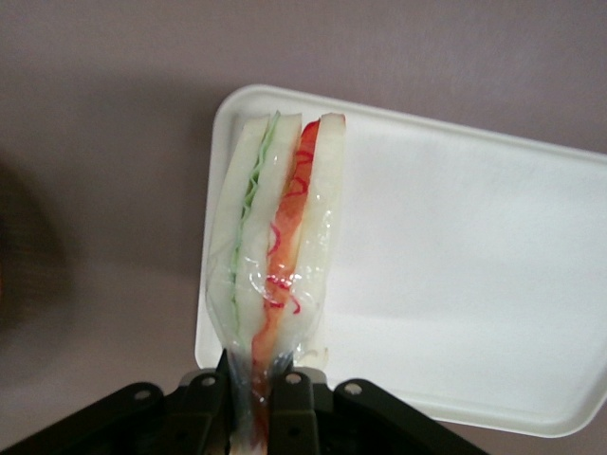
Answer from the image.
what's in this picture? a black gripper is holding a wrapped sandwich over a white tray.
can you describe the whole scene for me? a black gripper at the bottom holds a sandwich in clear plastic, with white bread and green and red layers of filling. behind it is a white tray with rounded corners, otherwise empty, on a plain grayish-brown surface. there's also a dark, blurry shape at the left edge.
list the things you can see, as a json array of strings ["sandwich in clear wrap", "white tray", "black gripper", "blurry dark object at the left edge", "plain grayish-brown surface"]
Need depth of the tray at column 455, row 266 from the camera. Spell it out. Thirty centimetres.
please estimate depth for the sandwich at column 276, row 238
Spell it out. Thirteen centimetres.
